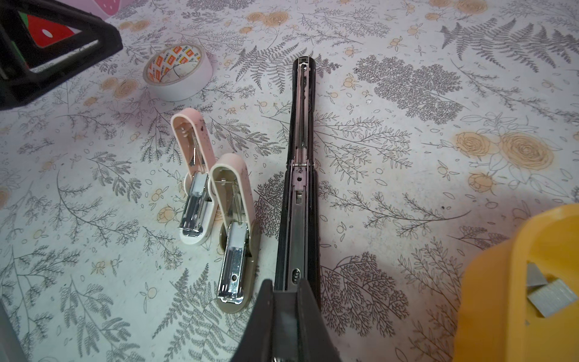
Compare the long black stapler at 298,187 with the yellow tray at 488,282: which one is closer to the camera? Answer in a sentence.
In the depth comparison of the long black stapler at 298,187 and the yellow tray at 488,282, the closer one is the yellow tray.
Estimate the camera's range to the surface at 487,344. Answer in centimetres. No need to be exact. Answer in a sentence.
The surface at 487,344 lies at roughly 10 cm from the camera.
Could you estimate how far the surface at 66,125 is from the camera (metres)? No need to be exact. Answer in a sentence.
The camera sees the surface at 66,125 at a depth of 0.29 m.
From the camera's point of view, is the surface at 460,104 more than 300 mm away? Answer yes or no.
no
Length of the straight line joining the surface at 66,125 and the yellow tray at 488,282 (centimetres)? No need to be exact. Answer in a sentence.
Measured in 3D, the distance from the surface at 66,125 to the yellow tray at 488,282 is 48 cm.
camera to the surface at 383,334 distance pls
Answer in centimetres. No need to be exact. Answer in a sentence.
The surface at 383,334 sits 14 cm from the camera.
